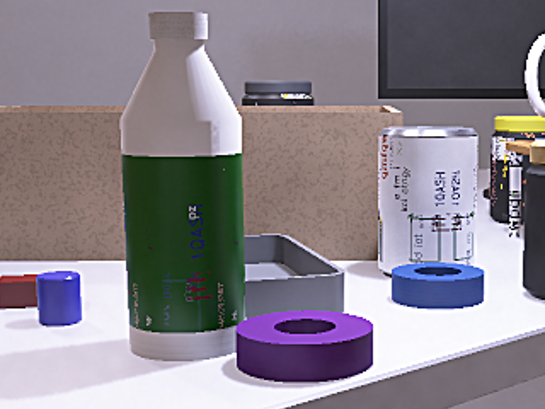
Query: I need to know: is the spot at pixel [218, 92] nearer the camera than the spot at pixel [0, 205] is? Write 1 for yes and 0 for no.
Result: 1
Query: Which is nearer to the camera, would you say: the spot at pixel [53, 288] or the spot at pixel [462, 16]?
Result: The spot at pixel [53, 288]
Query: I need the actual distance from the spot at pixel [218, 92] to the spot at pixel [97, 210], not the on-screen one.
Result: Approx. 31.8 cm
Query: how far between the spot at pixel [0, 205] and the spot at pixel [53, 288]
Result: Approx. 24.3 cm
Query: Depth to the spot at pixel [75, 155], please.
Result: Approx. 78.8 cm
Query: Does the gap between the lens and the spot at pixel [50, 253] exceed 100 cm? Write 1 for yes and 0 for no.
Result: 0
